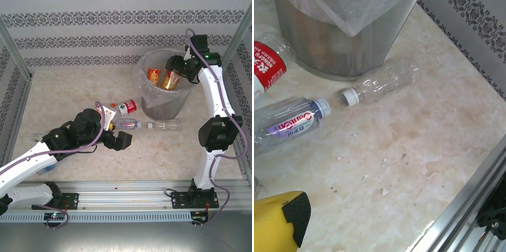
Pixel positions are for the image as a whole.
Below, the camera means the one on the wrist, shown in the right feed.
State the lateral offset of the red-labelled bottle near (263, 65) with respect to the gripper tips. Round it.
Answer:
23 centimetres to the left
Along the line the hand is pointing, how far ahead of the fingertips does the red-labelled bottle near (263, 65) lie? Round it.
Answer:
25 centimetres
Fingertips to the purple-labelled bottle near (288, 127): how far? Round it.
Answer:
27 centimetres
Along the gripper frame's vertical axis, how far is the red-labelled bottle near (263, 65) from where the gripper points? Round it.
Answer:
2 centimetres up
